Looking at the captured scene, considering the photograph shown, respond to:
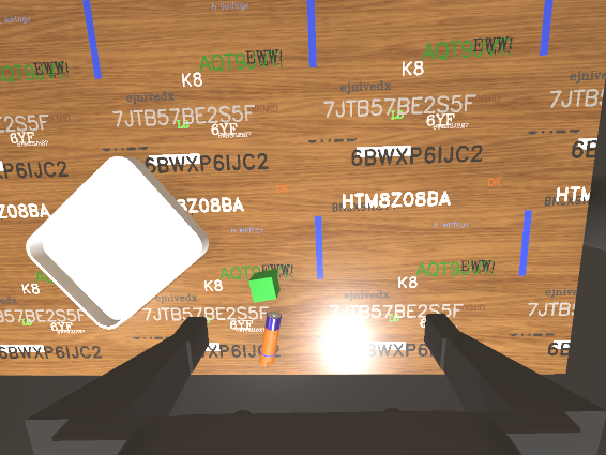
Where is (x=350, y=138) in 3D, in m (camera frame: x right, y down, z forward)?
(0.054, -0.098, 0.309)

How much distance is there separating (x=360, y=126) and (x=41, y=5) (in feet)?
1.197

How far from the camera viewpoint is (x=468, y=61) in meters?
0.284

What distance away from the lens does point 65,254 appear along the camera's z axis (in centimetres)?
36.3

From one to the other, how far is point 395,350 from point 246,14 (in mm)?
420

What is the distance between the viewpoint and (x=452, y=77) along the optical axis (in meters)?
0.288

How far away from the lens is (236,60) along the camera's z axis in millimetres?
306

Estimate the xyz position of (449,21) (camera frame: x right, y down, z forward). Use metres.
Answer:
(0.151, -0.210, 0.279)

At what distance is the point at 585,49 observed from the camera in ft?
0.890

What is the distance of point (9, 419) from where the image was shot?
141.0 centimetres

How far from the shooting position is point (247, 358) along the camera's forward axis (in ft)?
1.218

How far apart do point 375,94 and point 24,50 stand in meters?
0.388

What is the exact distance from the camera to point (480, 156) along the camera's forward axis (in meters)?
0.300
